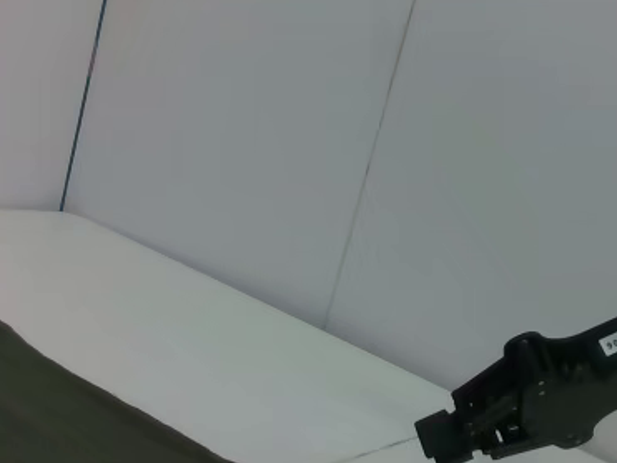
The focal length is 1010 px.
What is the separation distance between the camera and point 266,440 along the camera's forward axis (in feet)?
2.31

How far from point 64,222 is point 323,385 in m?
0.43

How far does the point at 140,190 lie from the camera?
114.1 centimetres

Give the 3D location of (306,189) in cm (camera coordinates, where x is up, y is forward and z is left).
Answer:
(4.3, 102.1, 0.2)

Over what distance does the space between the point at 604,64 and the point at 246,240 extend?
1.334 feet

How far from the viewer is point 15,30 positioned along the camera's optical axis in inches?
42.29

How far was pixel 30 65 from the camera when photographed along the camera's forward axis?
1102 mm

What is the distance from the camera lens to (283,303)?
1.04 m

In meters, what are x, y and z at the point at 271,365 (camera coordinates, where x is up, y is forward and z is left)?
(-0.115, 0.863, 0.031)

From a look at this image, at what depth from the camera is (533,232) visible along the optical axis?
2.908ft

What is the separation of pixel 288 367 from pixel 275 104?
0.30 metres

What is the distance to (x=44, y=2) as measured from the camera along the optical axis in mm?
1090

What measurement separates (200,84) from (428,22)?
0.896 ft

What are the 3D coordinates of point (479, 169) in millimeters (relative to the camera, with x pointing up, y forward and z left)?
(56, 914, -154)

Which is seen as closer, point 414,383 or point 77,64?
point 414,383

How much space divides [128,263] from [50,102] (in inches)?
8.57

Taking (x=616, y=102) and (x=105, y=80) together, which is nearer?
(x=616, y=102)

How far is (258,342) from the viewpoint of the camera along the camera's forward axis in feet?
3.02

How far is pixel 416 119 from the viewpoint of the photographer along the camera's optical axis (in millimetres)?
948

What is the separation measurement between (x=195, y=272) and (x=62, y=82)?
264 millimetres
